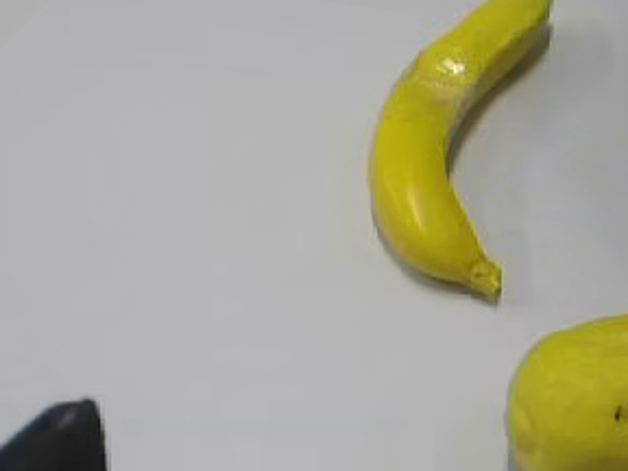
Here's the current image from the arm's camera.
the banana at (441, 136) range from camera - 47.3 cm.
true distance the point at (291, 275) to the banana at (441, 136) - 9.2 cm.
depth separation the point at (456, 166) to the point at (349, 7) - 8.1 cm.
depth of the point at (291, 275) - 45.6 cm.
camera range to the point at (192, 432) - 40.9 cm.
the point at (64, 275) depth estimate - 46.3 cm.
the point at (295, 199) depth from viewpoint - 48.5 cm.
